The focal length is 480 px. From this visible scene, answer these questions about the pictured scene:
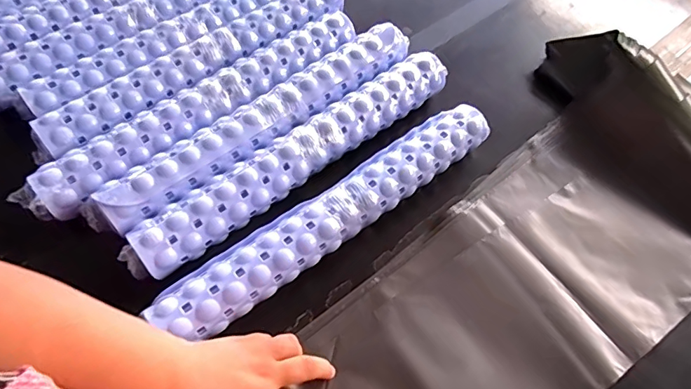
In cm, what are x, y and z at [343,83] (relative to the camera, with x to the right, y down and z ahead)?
(-0.3, -14.7, 63.3)

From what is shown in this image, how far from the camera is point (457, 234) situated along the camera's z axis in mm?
567

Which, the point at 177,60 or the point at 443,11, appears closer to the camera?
the point at 177,60

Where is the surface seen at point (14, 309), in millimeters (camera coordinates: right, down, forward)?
(-227, 79, 326)

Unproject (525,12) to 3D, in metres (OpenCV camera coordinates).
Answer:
(0.303, -0.305, 0.800)

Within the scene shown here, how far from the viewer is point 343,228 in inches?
20.75

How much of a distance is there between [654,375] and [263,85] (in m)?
0.560

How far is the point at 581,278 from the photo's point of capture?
54.9 centimetres

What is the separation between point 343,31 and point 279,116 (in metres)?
0.178

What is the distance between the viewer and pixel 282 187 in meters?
0.558

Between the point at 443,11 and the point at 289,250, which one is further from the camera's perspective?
the point at 443,11

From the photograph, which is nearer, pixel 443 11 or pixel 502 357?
pixel 502 357

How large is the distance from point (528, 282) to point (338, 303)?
219mm

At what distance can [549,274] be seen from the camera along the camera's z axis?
54.9cm

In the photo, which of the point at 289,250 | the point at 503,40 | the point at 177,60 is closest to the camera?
the point at 289,250

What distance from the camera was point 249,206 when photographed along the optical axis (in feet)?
1.766

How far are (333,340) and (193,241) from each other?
18.3cm

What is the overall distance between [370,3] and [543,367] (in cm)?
58.6

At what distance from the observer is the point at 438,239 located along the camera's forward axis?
56.4 centimetres

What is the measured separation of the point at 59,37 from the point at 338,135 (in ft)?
1.281

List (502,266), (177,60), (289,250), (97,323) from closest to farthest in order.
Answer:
(97,323) → (289,250) → (502,266) → (177,60)

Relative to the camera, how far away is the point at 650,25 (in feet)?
2.633

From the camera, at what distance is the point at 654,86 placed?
2.034 feet
